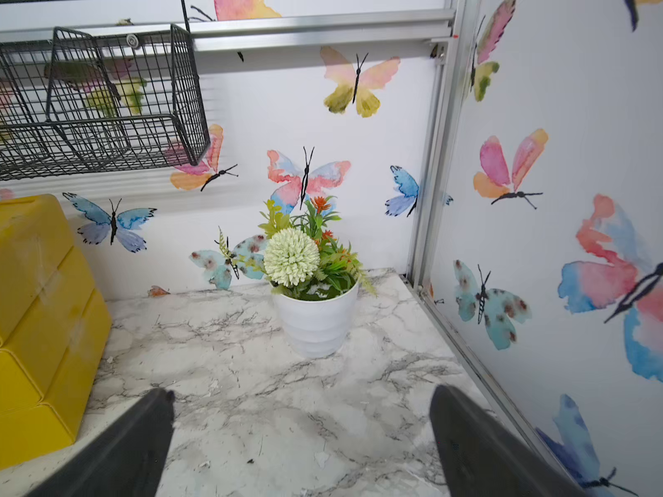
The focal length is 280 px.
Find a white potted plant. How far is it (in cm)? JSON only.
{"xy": [316, 318], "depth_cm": 35.0}
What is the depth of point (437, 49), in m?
0.41
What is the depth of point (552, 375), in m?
0.32
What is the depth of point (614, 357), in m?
0.26
